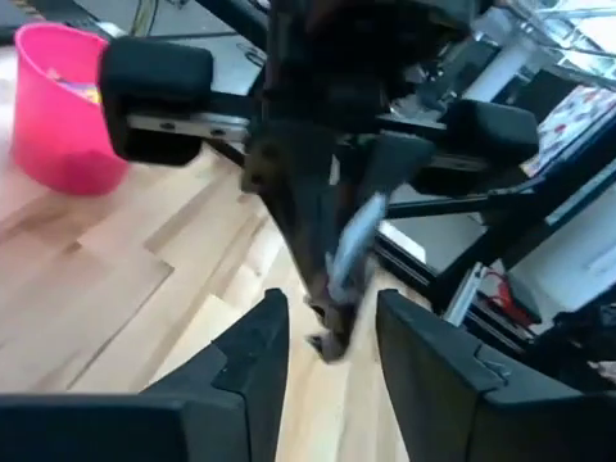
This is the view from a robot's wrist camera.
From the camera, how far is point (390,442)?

0.426 m

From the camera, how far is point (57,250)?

0.359 m

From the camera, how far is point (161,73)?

0.142 m

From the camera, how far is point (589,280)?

3.884 m

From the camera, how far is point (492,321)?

0.749 m

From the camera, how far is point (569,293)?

3.953 m

